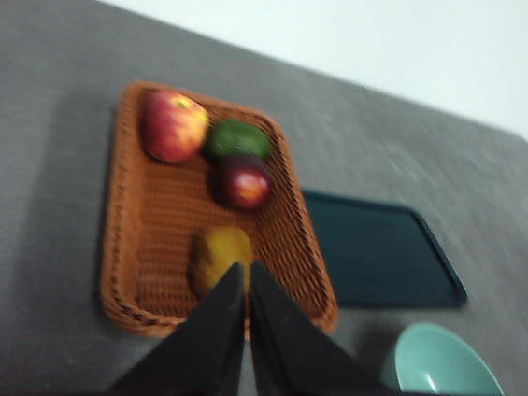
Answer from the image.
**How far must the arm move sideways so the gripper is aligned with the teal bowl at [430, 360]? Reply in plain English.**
Relative to the jaws, the side-to-side position of the teal bowl is 180 mm right.

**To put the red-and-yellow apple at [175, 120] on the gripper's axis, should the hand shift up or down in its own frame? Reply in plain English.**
To aim directly at the red-and-yellow apple at [175, 120], the end effector must shift, in its own frame, down.

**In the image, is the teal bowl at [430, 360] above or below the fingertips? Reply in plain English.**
The teal bowl at [430, 360] appears below the fingertips in the image.

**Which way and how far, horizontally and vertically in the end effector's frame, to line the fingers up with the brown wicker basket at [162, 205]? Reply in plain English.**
To line the gripper up with the brown wicker basket at [162, 205] in its own frame, it should move 87 mm left and 110 mm down.

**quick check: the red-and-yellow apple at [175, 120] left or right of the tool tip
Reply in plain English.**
To line up with the red-and-yellow apple at [175, 120], the gripper must shift left.

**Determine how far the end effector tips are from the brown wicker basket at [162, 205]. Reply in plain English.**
The gap from the gripper tips to the brown wicker basket is around 317 mm.

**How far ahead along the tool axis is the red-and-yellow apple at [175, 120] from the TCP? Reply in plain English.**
Moving straight along its axis, the tool tip reaches the level of the red-and-yellow apple at [175, 120] after 315 mm.

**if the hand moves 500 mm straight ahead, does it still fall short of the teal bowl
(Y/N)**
N

